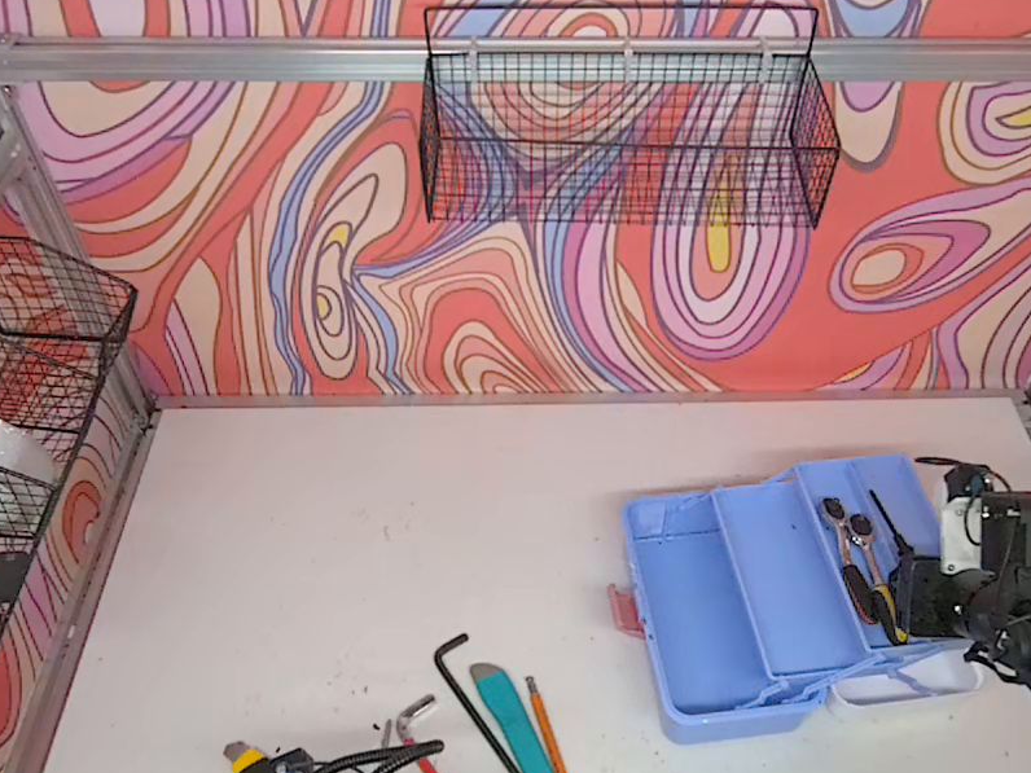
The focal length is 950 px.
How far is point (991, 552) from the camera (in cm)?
71.5
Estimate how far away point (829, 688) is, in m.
0.901
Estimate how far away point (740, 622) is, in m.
0.936
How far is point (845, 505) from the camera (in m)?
0.983
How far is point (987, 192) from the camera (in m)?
1.066
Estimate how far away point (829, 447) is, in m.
1.259
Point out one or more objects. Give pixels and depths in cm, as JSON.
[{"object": "teal utility knife", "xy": [509, 708], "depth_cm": 95.5}, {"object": "orange handled screwdriver", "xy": [542, 711], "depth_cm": 95.2}, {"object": "black hex key", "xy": [441, 663], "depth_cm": 98.8}]
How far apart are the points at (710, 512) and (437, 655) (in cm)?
32.7
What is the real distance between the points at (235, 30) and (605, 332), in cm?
53.1
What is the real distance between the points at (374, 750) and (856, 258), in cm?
80.2
